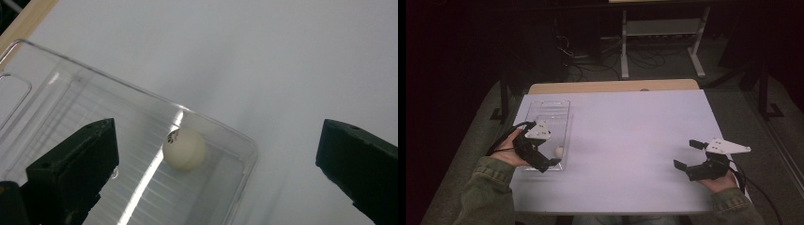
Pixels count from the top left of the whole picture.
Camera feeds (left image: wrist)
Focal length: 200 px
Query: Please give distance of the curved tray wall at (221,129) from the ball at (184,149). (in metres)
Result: Somewhere around 0.061 metres.
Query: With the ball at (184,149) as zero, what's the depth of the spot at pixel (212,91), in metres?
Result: 0.063 metres behind.
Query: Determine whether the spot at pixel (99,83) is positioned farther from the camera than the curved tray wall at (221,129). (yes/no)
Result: yes
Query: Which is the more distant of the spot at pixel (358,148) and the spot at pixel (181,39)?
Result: Probably the spot at pixel (181,39).
